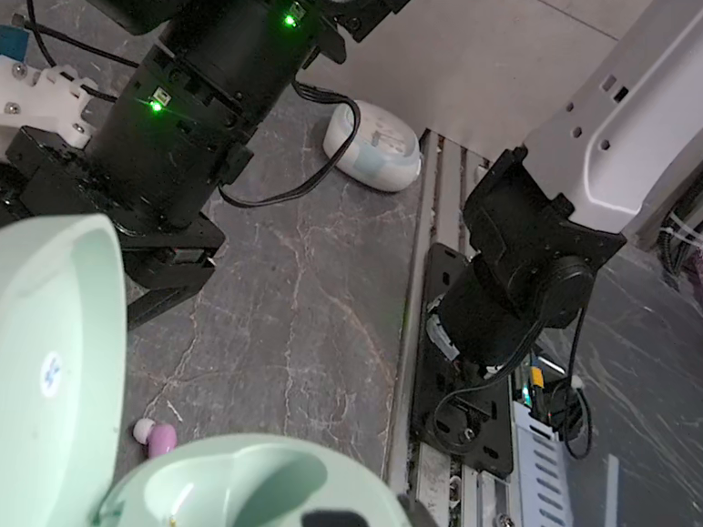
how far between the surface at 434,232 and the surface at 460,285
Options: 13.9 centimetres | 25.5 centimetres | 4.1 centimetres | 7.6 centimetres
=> 13.9 centimetres
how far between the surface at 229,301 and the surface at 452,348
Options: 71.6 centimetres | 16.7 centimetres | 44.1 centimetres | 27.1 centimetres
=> 16.7 centimetres
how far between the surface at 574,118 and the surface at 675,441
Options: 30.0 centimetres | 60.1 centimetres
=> 30.0 centimetres
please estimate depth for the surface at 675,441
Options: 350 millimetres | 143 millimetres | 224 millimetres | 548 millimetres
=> 548 millimetres
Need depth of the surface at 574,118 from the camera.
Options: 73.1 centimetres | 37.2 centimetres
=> 37.2 centimetres
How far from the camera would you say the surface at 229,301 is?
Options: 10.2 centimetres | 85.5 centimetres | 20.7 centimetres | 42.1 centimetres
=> 42.1 centimetres
